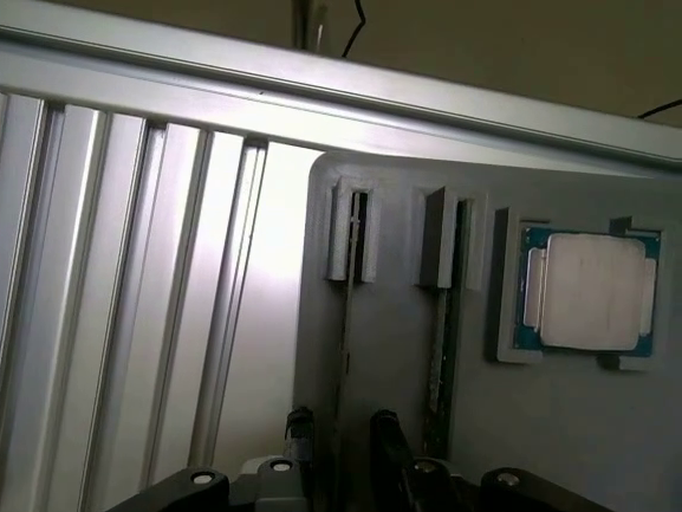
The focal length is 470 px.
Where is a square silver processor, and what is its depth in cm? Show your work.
Location: (591, 283)
Endpoints: (527, 287), (653, 297)
Size in the image = √((653 − 527)² + (297 − 287)²) = 126 px
True size ≈ 4.8 cm
Distance = focal length × true size ÷ size in the image = 470 × 4.8 ÷ 126 = 17.9 cm
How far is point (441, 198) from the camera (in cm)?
16.2
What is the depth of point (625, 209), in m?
0.179
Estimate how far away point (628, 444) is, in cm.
18.2
